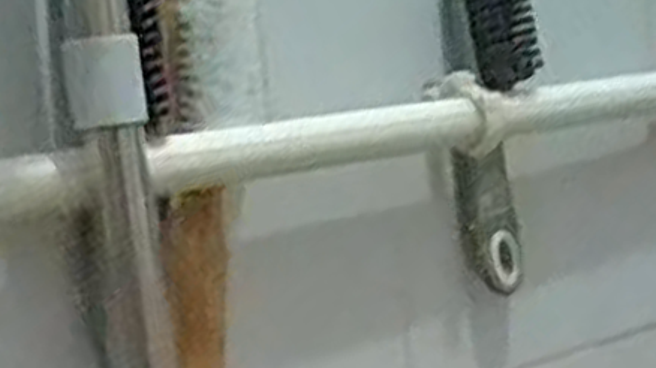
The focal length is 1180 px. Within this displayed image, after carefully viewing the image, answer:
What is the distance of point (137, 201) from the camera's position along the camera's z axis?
485mm

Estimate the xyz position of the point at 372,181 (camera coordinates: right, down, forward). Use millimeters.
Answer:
(25, -1, 652)

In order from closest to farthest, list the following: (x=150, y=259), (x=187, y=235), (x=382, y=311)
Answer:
(x=150, y=259) → (x=187, y=235) → (x=382, y=311)

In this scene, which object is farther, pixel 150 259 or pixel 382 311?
pixel 382 311

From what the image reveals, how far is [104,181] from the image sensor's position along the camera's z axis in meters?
0.482

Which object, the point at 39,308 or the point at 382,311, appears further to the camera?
the point at 382,311

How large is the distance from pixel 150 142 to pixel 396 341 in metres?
0.205

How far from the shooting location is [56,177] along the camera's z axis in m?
0.479

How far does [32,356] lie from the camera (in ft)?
1.731

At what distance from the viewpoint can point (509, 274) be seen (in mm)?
673

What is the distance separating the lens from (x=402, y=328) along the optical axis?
2.130ft

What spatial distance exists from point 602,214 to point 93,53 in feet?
1.447

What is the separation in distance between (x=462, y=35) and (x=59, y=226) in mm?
264

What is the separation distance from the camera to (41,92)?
0.521 metres

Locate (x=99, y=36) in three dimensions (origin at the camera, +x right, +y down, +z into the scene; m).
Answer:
(-0.093, -0.060, 0.486)

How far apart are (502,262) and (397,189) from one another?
80 mm

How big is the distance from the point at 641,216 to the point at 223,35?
1.264 ft

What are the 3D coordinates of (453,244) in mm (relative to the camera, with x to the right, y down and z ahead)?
(72, 35, 677)

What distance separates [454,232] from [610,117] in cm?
15.2

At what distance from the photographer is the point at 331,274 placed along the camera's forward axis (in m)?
0.649

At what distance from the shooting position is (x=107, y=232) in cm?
48.5

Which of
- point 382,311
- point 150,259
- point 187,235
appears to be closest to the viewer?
point 150,259
